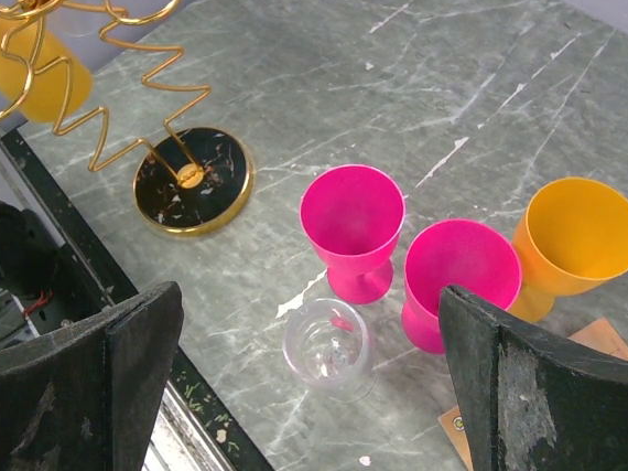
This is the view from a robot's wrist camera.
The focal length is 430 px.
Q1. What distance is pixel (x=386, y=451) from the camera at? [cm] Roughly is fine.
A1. ~42 centimetres

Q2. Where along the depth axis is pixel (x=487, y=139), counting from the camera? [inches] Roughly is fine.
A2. ~21 inches

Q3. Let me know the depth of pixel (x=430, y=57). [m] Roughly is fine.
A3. ~0.61 metres

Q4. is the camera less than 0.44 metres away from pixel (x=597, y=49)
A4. no

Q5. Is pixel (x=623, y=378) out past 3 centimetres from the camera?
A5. yes

